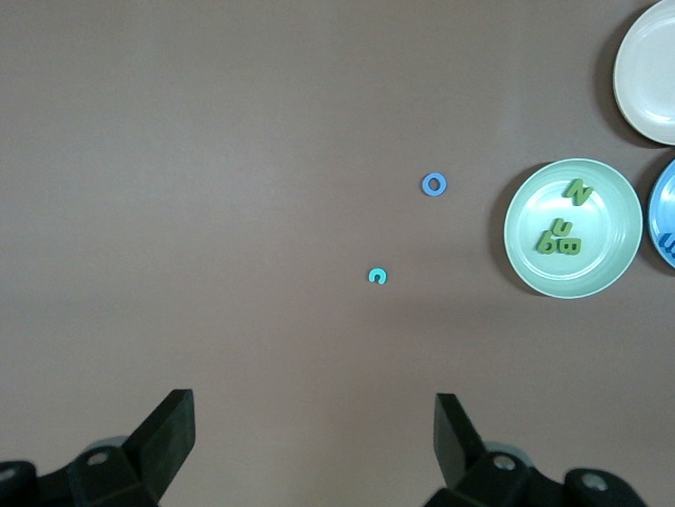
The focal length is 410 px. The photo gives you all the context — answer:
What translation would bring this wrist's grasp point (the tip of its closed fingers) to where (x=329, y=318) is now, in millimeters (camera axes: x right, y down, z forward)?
(-7, 28, 448)

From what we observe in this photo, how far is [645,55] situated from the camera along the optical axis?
57.0 centimetres

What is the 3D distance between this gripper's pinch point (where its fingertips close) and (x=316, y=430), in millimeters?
512

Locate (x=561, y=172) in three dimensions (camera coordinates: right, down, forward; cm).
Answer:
(31.3, -12.1, 57.5)

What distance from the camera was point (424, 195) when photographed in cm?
59.2

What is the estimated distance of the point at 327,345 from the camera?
0.617 m

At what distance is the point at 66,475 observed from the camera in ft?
0.333

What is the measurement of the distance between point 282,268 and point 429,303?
22.6cm

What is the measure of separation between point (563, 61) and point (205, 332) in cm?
65.0

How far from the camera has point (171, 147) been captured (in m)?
0.580

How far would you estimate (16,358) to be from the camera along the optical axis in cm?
61.4

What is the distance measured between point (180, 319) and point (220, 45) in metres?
0.396

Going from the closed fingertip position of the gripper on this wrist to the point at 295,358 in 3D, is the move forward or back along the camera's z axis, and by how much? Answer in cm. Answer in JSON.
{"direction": "forward", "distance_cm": 45.5}

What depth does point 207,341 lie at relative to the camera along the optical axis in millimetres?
614

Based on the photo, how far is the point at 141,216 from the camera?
591 millimetres

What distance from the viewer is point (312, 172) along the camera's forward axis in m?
0.587

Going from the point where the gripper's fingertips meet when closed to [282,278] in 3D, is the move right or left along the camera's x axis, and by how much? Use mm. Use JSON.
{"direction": "left", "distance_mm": 76}

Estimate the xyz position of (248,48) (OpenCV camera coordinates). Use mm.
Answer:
(-129, -292, 566)

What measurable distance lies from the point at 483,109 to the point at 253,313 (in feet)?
1.460

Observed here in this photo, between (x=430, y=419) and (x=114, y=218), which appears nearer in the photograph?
(x=114, y=218)

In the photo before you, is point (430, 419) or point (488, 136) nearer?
point (488, 136)

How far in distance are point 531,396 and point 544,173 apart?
0.338 metres

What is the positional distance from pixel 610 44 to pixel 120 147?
0.708 m

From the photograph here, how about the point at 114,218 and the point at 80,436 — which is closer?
the point at 114,218

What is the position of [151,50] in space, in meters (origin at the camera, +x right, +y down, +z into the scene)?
(-0.264, -0.289, 0.564)
